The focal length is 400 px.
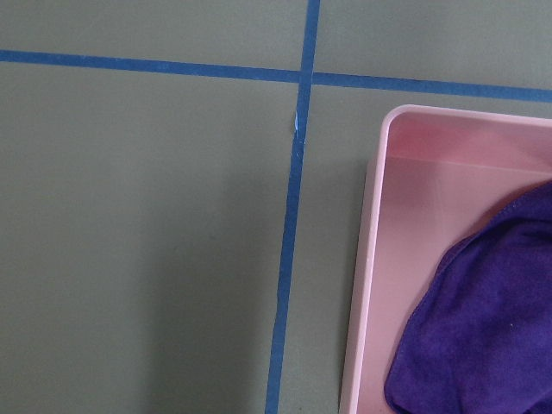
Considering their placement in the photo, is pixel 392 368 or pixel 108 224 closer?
pixel 392 368

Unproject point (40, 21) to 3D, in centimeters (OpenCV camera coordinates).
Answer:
(-20.6, -16.1, 34.7)

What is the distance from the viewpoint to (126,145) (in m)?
0.338

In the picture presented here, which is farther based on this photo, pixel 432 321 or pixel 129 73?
pixel 129 73

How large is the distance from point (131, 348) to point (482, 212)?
0.306 meters

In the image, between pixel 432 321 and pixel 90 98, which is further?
pixel 90 98

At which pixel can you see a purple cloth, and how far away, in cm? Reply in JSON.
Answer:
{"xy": [483, 336], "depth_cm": 28.5}

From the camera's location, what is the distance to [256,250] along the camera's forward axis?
1.079ft

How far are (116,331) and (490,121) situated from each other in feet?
1.040

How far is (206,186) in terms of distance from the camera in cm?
33.3

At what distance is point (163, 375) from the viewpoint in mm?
331

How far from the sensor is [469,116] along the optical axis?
0.217 metres

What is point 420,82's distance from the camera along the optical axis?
323 mm

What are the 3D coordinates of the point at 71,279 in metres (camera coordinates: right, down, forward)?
(-0.175, 0.062, 0.339)

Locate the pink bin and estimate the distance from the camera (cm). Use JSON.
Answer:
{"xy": [369, 259], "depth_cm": 22.0}

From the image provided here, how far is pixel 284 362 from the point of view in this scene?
325 mm

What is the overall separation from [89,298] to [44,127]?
15.3 centimetres

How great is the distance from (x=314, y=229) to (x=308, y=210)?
1.6cm

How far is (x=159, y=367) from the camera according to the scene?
332 mm
